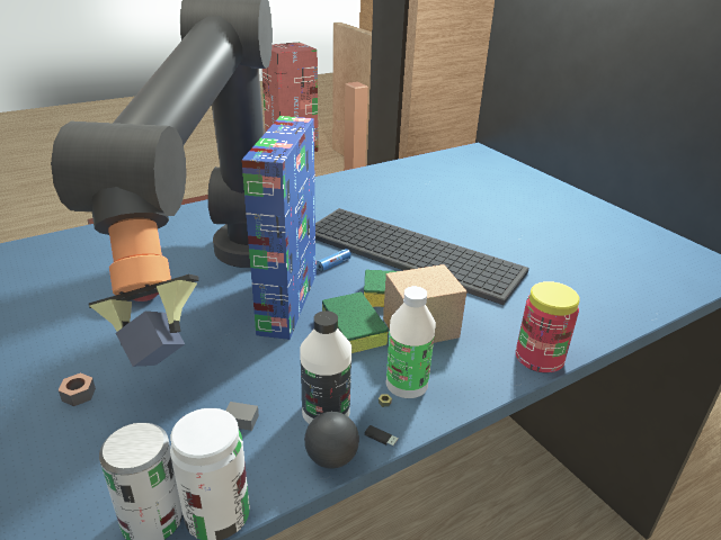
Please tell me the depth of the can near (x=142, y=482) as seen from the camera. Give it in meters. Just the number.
0.575

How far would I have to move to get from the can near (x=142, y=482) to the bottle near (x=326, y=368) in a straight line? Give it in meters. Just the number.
0.240

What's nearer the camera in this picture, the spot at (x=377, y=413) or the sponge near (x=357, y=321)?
spot at (x=377, y=413)

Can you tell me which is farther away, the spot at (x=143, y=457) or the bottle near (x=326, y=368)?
bottle near (x=326, y=368)

